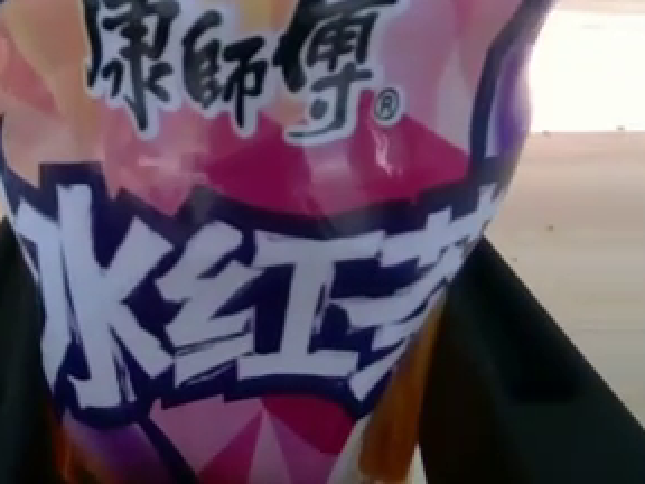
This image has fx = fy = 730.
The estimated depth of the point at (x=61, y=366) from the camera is 7.4 centimeters.
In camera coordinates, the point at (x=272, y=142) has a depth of 6.1 centimeters.
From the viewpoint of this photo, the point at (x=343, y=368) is 7.5 centimeters away.
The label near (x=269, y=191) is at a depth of 6.3 centimeters.
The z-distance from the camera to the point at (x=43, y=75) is 5.9 centimeters.
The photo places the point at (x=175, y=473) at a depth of 7.8 centimeters.
